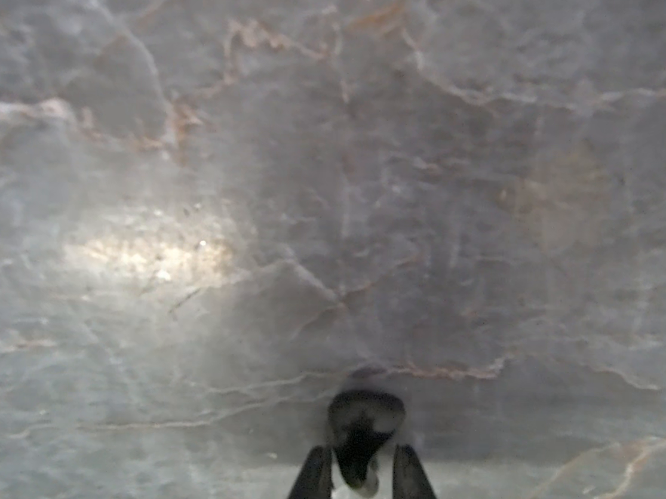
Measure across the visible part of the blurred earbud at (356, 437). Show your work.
Actual size ≈ 2.1 cm
Edges: (341, 476), (375, 391)
Size in the image = sqrt((375 - 341)^2 + (476 - 391)^2) = 92 px
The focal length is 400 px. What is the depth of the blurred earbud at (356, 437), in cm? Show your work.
Distance = focal length * actual size / size in the image = 400 * 2.1 / 92 = 9.1 cm
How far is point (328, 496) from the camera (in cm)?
8.2
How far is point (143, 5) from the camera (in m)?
0.06
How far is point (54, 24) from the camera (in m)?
0.06
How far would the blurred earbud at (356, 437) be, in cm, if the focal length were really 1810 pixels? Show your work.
Distance = focal length * actual size / size in the image = 1810 * 2.1 / 92 = 41.3 cm
